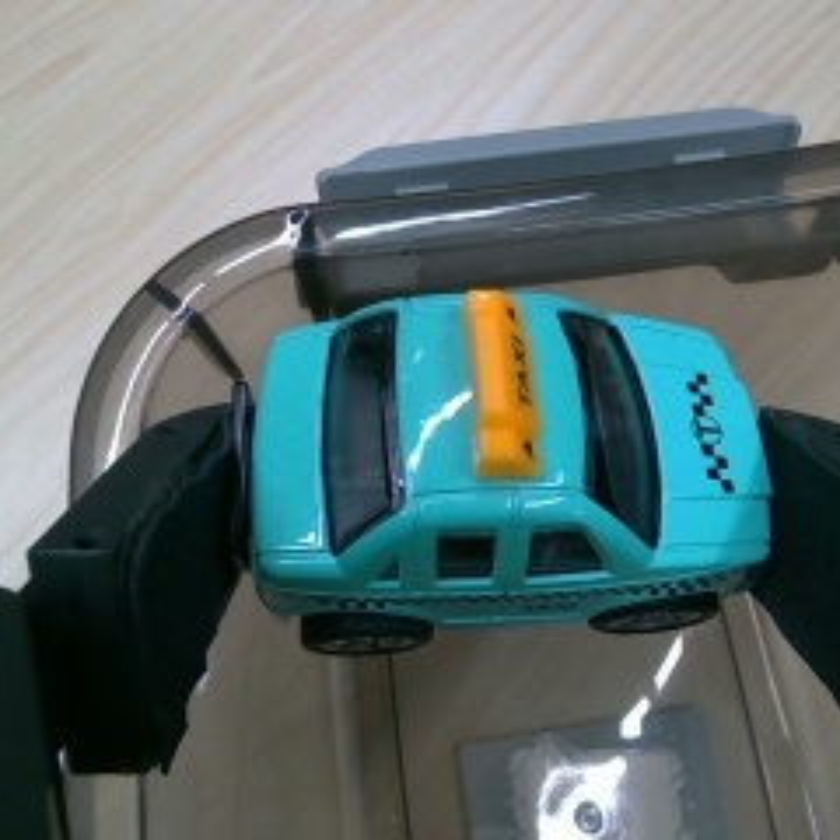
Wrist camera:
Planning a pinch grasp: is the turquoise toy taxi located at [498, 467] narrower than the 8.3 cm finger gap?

yes

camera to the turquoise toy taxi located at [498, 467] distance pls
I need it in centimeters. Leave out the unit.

7.7

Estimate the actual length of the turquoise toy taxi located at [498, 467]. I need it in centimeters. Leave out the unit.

5.9

